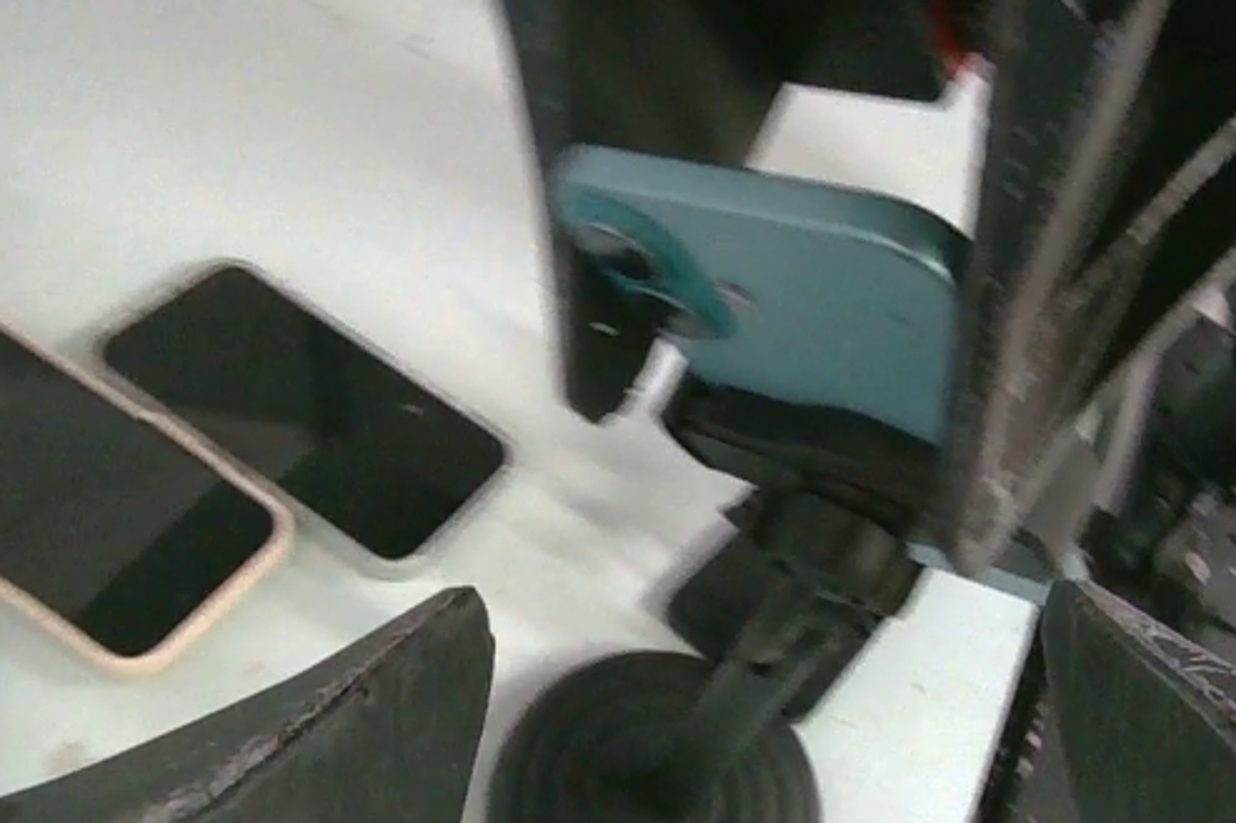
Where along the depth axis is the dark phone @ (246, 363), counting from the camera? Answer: It's roughly 0.402 m from the lens.
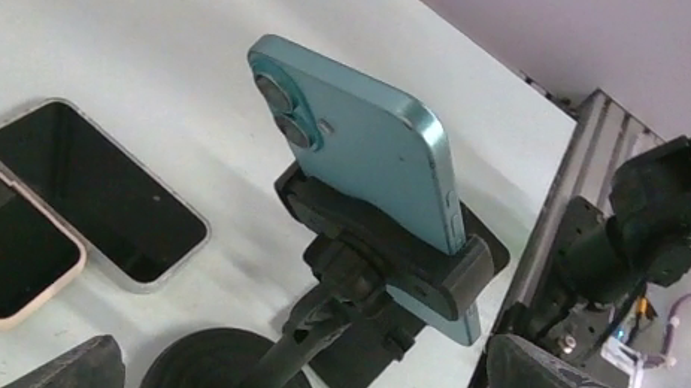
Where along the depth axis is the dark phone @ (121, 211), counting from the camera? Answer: It's roughly 0.422 m from the lens.
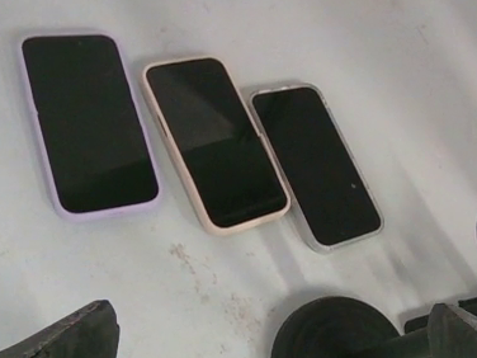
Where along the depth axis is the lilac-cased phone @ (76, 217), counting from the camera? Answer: It's roughly 0.372 m from the lens.
